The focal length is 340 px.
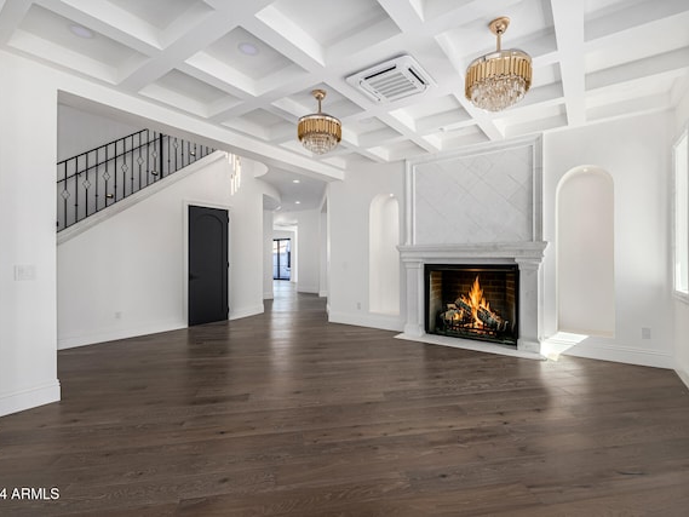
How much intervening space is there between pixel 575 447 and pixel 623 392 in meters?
1.32

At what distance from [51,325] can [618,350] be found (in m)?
5.76

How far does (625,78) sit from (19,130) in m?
5.32

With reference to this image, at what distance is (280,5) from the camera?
2.49 meters

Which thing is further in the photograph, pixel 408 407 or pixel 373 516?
pixel 408 407

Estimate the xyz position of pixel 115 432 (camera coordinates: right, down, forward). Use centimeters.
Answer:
(-157, 120, 244)

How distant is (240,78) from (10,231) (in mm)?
2292

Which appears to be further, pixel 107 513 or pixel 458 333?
pixel 458 333

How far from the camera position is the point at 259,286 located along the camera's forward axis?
313 inches

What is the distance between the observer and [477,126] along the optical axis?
437cm

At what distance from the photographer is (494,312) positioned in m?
4.94

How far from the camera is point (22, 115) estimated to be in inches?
115

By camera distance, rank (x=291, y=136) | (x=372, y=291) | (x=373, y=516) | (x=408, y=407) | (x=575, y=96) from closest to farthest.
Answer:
(x=373, y=516), (x=408, y=407), (x=575, y=96), (x=291, y=136), (x=372, y=291)

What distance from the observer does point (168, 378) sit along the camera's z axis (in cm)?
356

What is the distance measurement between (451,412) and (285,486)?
1.42 metres

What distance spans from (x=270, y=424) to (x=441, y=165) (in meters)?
4.30

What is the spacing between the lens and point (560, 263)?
14.9 feet

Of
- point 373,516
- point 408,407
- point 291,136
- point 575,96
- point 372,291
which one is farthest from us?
point 372,291

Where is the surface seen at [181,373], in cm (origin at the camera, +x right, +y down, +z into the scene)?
(-172, 122, 371)

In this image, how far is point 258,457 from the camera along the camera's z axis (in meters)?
2.10

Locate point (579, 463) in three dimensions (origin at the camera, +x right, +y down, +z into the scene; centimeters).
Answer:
(139, 121, 195)

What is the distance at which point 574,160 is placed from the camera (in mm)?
4103

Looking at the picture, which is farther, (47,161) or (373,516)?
(47,161)
